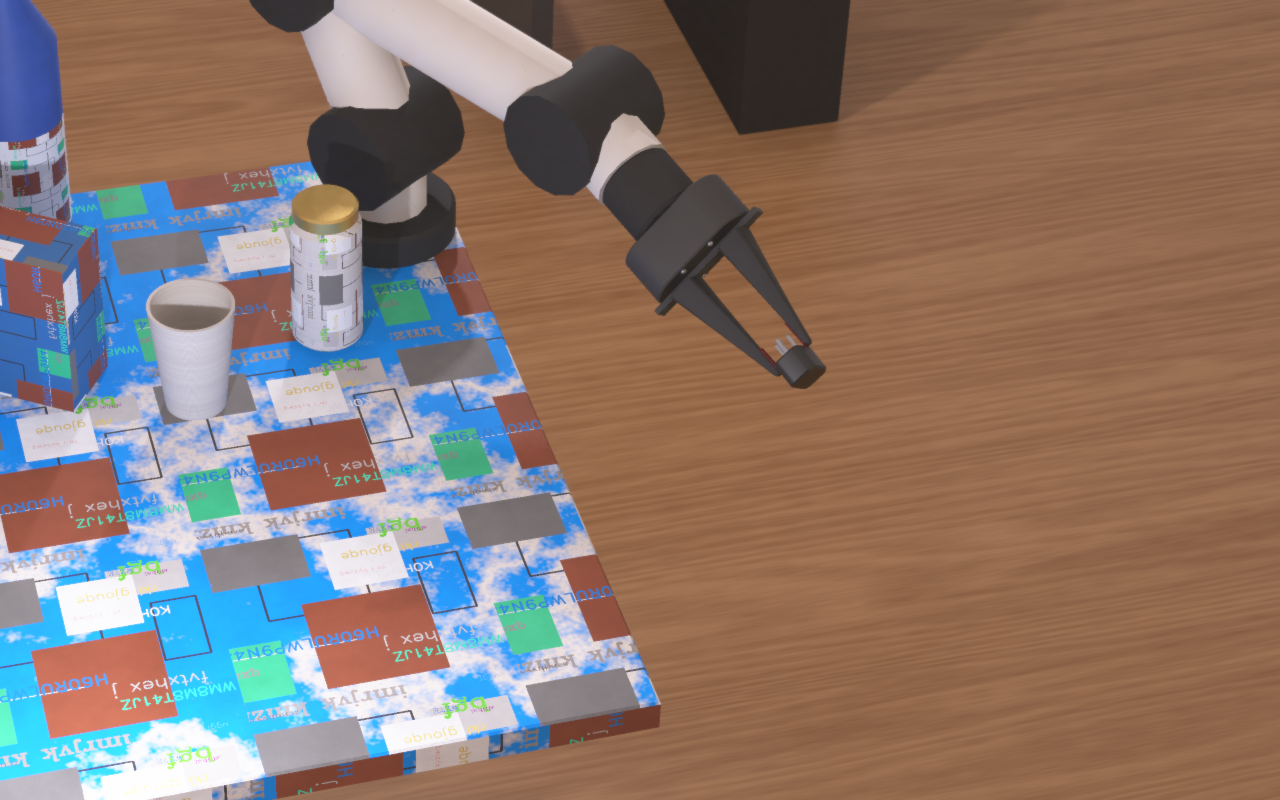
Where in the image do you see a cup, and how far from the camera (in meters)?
[192,345], 2.683 meters

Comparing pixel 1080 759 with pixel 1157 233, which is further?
pixel 1157 233

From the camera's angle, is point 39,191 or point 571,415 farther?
point 571,415

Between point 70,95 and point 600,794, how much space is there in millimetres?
1623

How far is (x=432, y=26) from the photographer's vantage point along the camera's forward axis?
279.1cm

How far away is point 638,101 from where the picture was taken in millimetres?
2789

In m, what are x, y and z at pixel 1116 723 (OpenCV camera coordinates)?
(0.580, 0.394, 3.850)

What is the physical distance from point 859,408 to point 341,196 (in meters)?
1.637

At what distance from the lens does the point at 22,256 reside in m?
2.666

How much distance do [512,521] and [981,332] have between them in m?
1.872

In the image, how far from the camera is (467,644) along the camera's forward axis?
2.550m

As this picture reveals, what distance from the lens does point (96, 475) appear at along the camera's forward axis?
2.688 metres

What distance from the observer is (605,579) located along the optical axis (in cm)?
261.7

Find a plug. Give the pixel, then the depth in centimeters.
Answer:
(799,364), 268.8 centimeters

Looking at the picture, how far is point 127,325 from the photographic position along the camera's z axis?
9.337 ft

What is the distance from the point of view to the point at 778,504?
4.133m

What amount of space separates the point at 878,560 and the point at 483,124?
42.88 inches

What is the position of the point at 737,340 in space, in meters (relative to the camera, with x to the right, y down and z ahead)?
(0.084, -0.051, 2.728)

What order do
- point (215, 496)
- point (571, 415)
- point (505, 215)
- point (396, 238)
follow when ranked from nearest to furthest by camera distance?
point (215, 496), point (396, 238), point (571, 415), point (505, 215)
